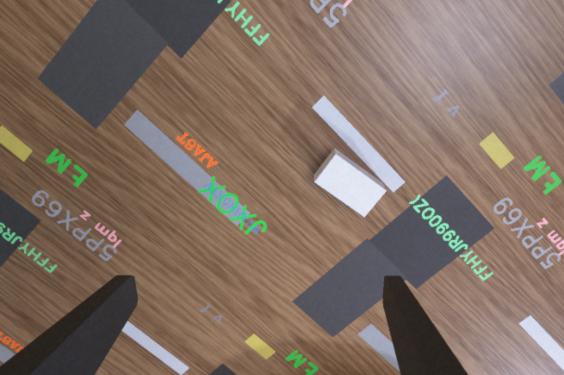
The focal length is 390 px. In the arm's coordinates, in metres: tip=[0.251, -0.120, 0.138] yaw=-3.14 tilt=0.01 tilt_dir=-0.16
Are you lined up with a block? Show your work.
Block: at (349, 182)
Where the gripper would land: (286, 182)
Offset right in the image ≈ 0.037 m
Offset up in the image ≈ 0.005 m
Image right, in the arm's axes = (cos(yaw), sin(yaw)) = (cos(-3.14), sin(-3.14)) = (-1.000, -0.002)
Image up, in the arm's axes = (-sin(yaw), cos(yaw)) = (0.002, -1.000)
Move = offset right * image right + offset up * image up = 0.037 * (-1.000, -0.002) + 0.005 * (0.002, -1.000) = (-0.037, -0.005) m
New position = tip + move = (0.251, -0.120) + (-0.037, -0.005) = (0.214, -0.125) m
Length of the move = sqrt((-0.037)^2 + (-0.005)^2) = 0.037 m
Lined up (within 0.02 m)? 0.037 >= 0.02, so no
